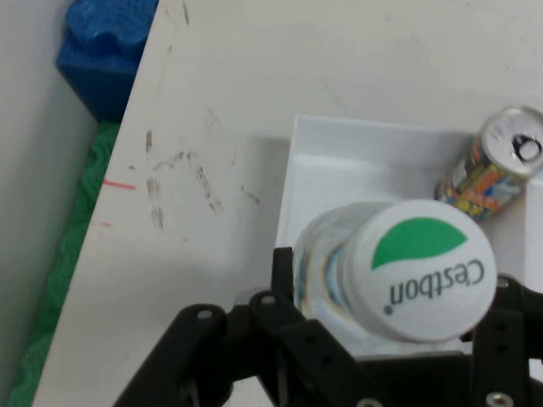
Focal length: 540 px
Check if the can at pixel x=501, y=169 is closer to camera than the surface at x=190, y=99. yes
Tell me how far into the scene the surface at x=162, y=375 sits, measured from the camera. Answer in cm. approx. 11.3 cm
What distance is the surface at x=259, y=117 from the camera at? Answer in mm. approx. 558 mm
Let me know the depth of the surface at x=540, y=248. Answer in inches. approx. 17.7 in
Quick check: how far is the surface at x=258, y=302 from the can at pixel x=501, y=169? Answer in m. approx. 0.307 m
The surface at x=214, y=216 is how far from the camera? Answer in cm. approx. 52.5 cm
